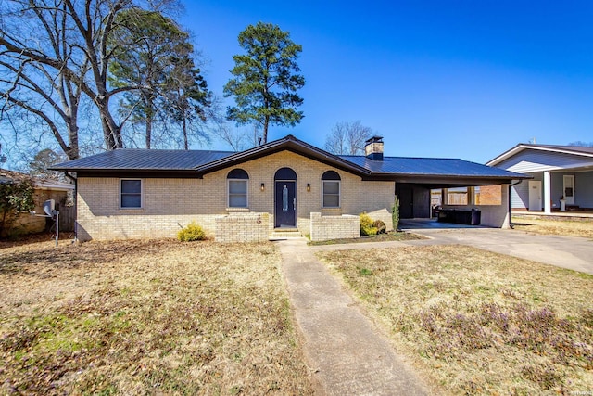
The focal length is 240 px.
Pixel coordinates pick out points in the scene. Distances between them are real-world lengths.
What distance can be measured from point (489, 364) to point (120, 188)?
1238cm

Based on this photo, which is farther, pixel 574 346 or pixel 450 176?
pixel 450 176

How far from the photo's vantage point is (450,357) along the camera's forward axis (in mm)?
2715

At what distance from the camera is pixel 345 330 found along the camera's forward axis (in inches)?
129

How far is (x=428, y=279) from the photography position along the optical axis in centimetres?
510

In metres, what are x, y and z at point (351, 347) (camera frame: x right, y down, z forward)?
(0.66, 1.78, 2.91)

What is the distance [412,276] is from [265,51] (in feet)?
69.5

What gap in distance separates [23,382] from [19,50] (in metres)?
20.3

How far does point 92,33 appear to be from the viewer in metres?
16.4

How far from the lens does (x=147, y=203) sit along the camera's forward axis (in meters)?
10.4

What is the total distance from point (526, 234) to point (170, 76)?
23.4 meters

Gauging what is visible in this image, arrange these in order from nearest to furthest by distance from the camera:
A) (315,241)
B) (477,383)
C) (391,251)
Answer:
(477,383) < (391,251) < (315,241)

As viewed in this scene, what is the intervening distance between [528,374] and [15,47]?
78.6 feet

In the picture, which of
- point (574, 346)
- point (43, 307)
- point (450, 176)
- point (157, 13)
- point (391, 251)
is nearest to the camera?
point (574, 346)

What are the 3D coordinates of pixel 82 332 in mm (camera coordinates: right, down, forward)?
(-2838, 1778, 3232)

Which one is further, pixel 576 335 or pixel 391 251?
pixel 391 251

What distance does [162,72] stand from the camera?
60.8 ft

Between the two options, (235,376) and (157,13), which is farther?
(157,13)

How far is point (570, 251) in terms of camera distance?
7527 mm

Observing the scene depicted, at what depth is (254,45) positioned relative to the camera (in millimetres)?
20344

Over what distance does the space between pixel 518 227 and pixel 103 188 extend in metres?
20.3

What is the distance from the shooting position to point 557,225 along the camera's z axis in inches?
533

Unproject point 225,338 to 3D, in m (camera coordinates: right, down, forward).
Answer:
(-0.90, 1.78, 3.10)
